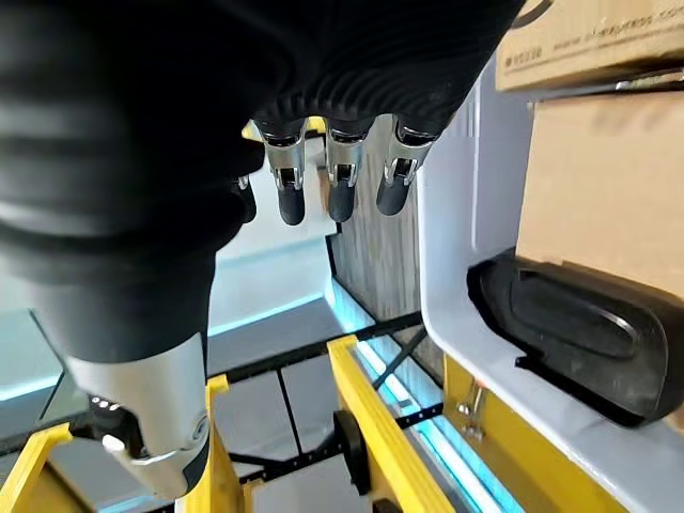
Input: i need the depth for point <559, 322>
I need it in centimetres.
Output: 39.7 cm
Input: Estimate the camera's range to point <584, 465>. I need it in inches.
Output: 13.3 in
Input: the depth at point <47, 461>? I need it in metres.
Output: 0.679 m
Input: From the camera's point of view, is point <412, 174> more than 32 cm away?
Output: no
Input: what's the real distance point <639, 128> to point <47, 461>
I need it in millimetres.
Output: 1057 mm
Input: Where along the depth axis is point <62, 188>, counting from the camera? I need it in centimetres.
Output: 4.6 cm
